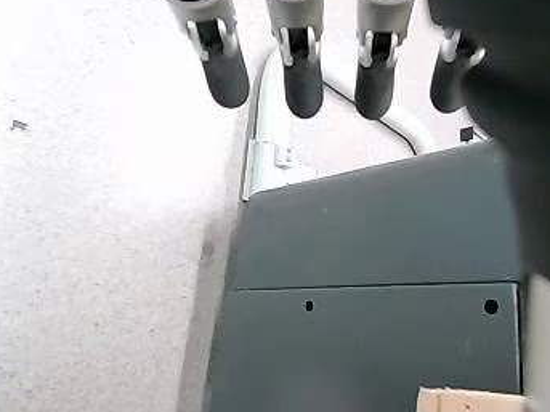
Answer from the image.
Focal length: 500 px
range to the spot at (432, 206) - 42.8 cm
depth difference (the spot at (90, 117) farther than the spot at (488, 228)) - 25.2 cm
which farther the spot at (265, 331) or the spot at (100, 2) - the spot at (100, 2)
